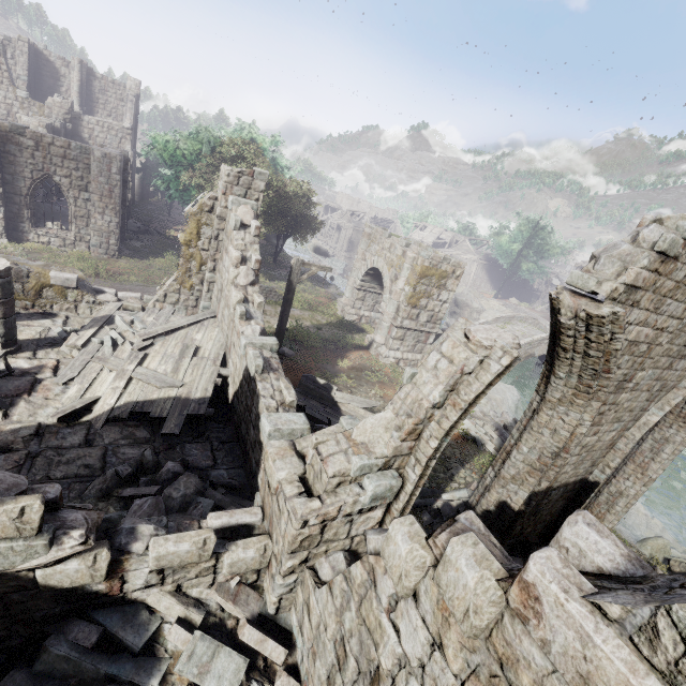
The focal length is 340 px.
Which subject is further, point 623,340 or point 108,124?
point 108,124

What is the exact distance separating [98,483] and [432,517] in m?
7.42

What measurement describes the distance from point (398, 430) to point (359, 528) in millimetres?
1442

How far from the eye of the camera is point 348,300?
23.0 meters

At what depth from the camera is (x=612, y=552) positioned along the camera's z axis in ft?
6.49

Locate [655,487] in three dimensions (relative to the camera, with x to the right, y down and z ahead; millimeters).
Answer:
(18019, 8314, 19781)

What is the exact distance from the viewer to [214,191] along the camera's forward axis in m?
21.6

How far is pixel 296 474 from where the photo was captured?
4.57 meters

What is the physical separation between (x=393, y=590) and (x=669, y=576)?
1.84 meters

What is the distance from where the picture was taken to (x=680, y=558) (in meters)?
11.8

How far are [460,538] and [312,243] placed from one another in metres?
61.6

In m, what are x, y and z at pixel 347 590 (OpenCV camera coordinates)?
(0.05, 2.49, 3.45)

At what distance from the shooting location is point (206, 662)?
3.81m

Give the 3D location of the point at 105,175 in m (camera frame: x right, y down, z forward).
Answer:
(-12.99, -9.18, 18.77)

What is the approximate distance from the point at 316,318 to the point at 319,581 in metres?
17.4

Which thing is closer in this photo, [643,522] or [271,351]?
[271,351]

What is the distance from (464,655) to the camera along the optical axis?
220 centimetres

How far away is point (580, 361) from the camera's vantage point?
17.5 ft

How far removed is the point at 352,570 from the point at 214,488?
13.1 feet

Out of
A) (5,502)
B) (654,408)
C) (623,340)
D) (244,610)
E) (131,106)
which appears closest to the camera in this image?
(5,502)

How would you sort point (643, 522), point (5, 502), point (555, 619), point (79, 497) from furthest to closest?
point (643, 522) > point (79, 497) > point (5, 502) > point (555, 619)

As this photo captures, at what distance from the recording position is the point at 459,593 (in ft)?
7.01

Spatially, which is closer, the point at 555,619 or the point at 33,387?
the point at 555,619
